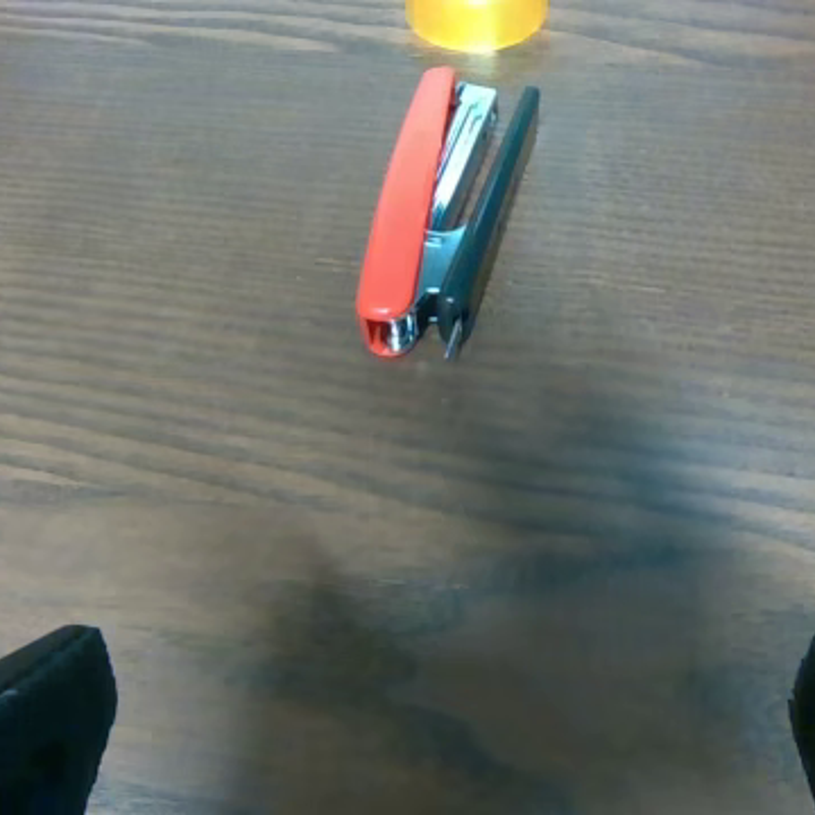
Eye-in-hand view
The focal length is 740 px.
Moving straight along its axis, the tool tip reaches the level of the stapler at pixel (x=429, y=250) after 13.2 cm.
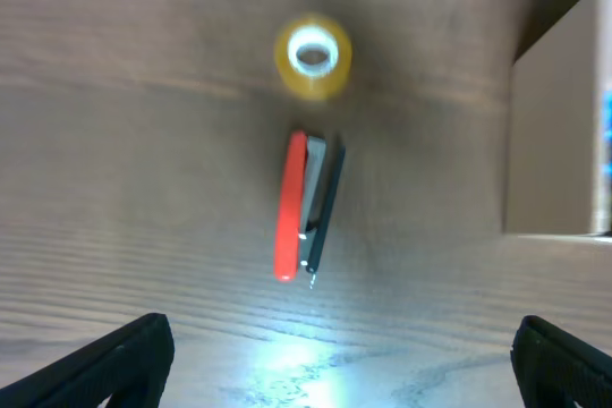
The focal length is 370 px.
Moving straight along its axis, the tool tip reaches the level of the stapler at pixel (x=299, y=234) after 14.5 cm.
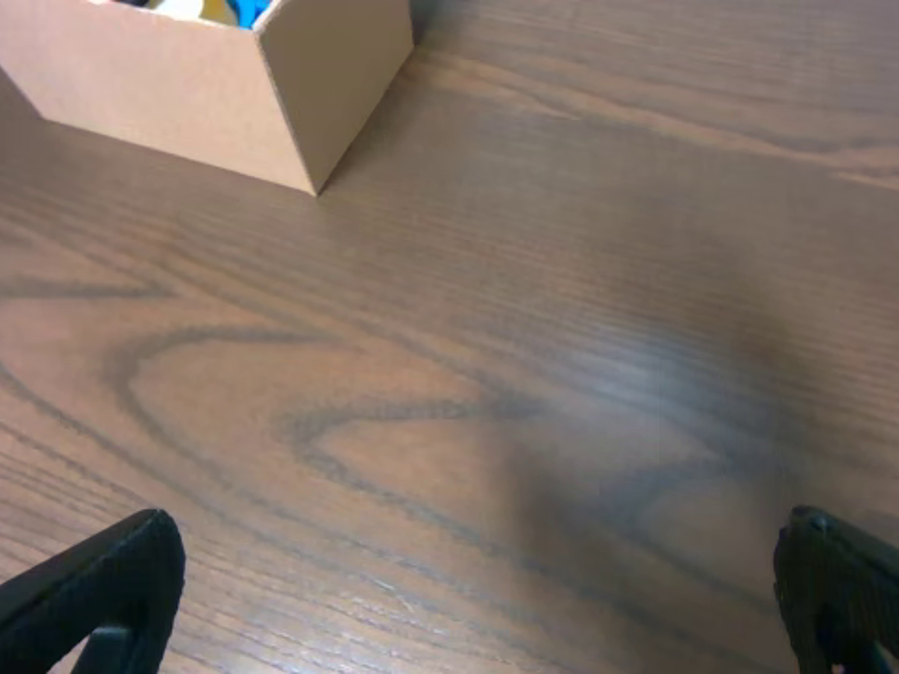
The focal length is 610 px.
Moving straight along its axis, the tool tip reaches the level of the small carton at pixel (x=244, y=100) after 23.1 cm.
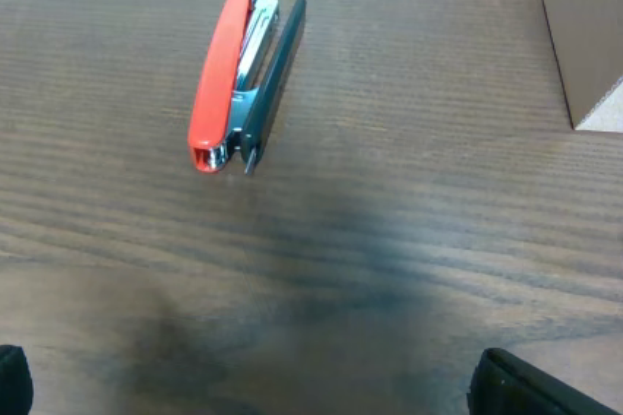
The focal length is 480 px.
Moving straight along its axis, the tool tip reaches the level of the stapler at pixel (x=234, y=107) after 13.1 cm.
